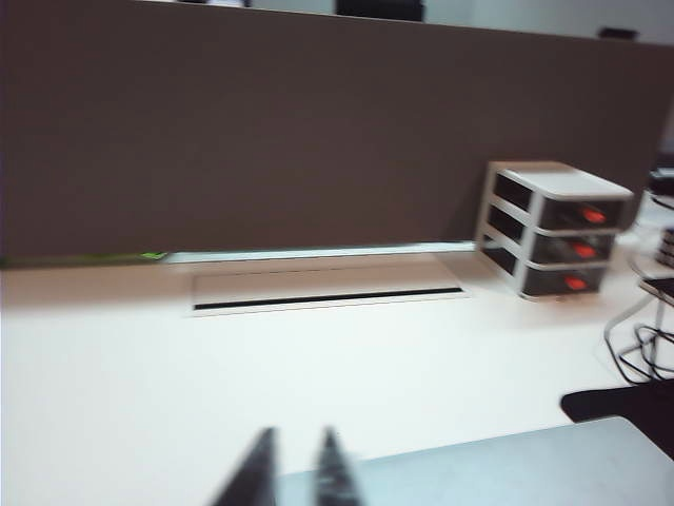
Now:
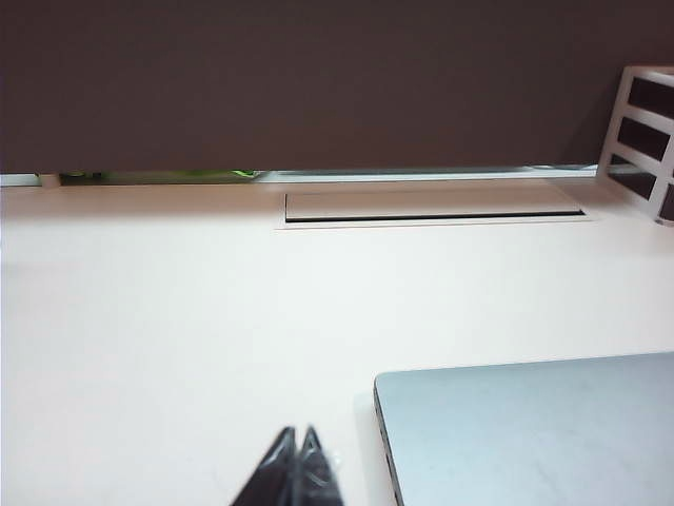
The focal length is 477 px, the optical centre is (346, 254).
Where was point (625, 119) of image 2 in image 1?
[491, 206]
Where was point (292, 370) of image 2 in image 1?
[198, 476]
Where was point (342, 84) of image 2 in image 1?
[248, 175]
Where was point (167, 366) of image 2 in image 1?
[75, 482]
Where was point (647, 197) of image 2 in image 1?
[512, 274]
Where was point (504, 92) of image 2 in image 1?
[393, 182]
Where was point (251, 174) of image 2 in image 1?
[157, 255]
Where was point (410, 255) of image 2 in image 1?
[311, 341]
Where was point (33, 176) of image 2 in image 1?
out of view
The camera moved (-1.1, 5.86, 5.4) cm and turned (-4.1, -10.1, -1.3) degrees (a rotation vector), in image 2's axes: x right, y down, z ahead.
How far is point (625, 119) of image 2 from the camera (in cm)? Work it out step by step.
Same point in image 1: (491, 206)
Lens distortion: small
Corrected for the turn = (491, 206) rotated by (4.1, 10.1, 1.3) degrees = (593, 171)
Shift in y = 171 − 119 = 52 px
Pixels from centre = 171 − 254 = -83 px
Depth = (focal length × move down − pixels from centre × move ahead) ÷ shift = (477 × 5.86 − (-83) × 5.4) ÷ 52 = (2795.22 − (-448.2)) ÷ 52 = 3243.42 ÷ 52 = 62.4 cm
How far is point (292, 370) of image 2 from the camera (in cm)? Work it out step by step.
Same point in image 1: (198, 476)
Lens distortion: small
Corrected for the turn = (198, 476) rotated by (4.1, 10.1, 1.3) degrees = (285, 426)
Shift in y = 426 − 370 = 56 px
Pixels from centre = 426 − 254 = 172 px
Depth = (focal length × move down − pixels from centre × move ahead) ÷ shift = (477 × 5.86 − 172 × 5.4) ÷ 56 = (2795.22 − 928.8) ÷ 56 = 1866.42 ÷ 56 = 33.3 cm
